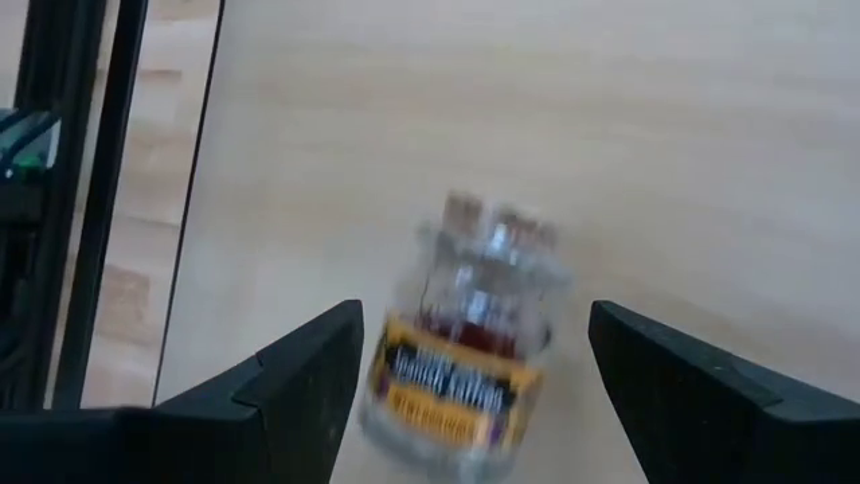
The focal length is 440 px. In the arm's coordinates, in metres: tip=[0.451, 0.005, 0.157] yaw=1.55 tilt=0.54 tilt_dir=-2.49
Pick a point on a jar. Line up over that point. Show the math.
Jar: at (454, 377)
Spot straight below the gripper: (480, 317)
Offset right in the image: about -0.001 m
Offset up in the image: about -0.011 m
Image right, in the arm's axes = (cos(yaw), sin(yaw)) = (cos(1.55), sin(1.55)) = (0.021, 1.000)
Image up, in the arm's axes = (-sin(yaw), cos(yaw)) = (-1.000, 0.021)
Move = offset right * image right + offset up * image up = -0.001 * (0.021, 1.000) + (-0.011) * (-1.000, 0.021) = (0.011, -0.001) m
Goal = tip + move = (0.451, 0.005) + (0.011, -0.001) = (0.462, 0.004) m
Distance to move = sqrt(0.011^2 + (-0.001)^2) = 0.011 m
Lined up before the move (within 0.02 m)? 0.011 < 0.02, so yes
